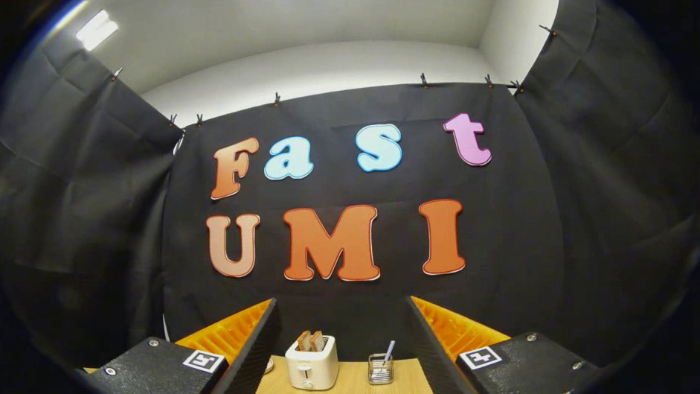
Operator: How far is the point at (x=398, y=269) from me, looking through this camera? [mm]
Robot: 750
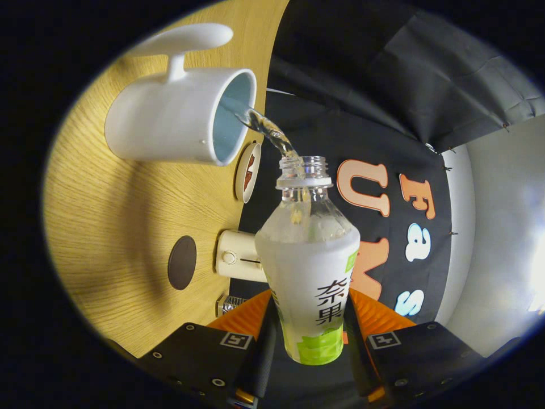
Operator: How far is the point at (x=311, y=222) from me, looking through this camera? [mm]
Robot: 85
